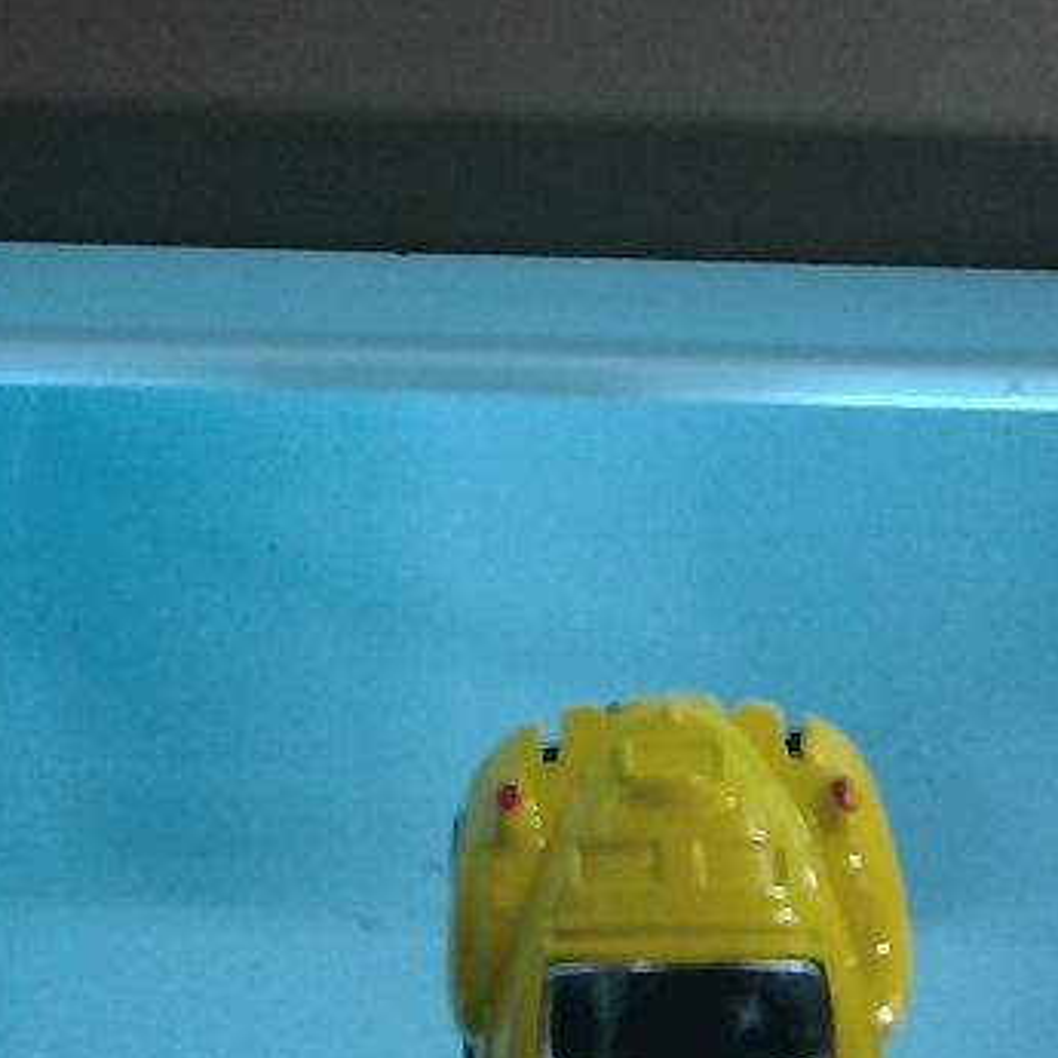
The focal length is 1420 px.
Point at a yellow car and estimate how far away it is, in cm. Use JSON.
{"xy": [682, 933], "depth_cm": 12.9}
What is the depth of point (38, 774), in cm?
26.2
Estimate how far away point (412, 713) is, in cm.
25.9
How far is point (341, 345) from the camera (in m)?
0.14
